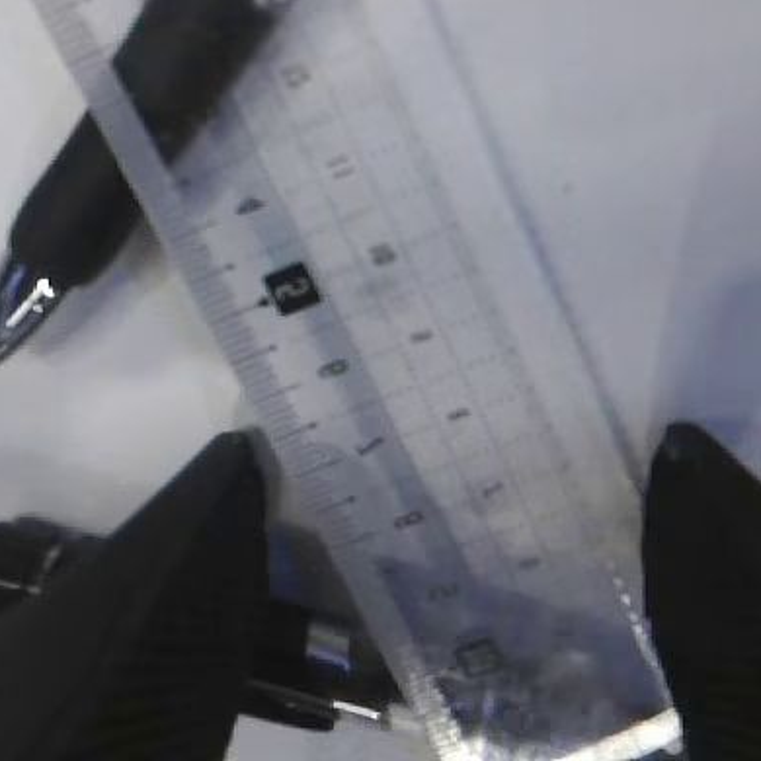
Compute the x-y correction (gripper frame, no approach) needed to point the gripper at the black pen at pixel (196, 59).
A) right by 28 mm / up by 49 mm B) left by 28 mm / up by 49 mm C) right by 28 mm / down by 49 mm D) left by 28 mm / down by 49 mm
B)
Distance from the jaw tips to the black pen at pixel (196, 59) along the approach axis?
8 mm
